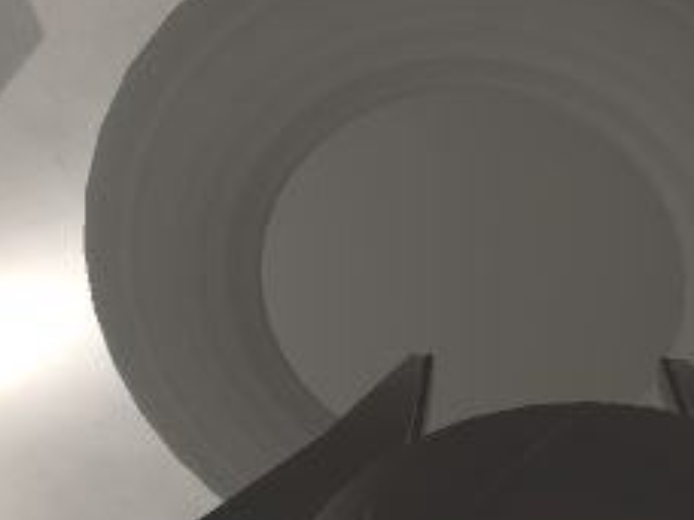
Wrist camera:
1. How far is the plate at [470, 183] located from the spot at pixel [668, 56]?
roughly 0.060 meters
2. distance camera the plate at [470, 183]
roughly 0.209 meters
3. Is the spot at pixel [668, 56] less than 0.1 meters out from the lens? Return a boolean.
false
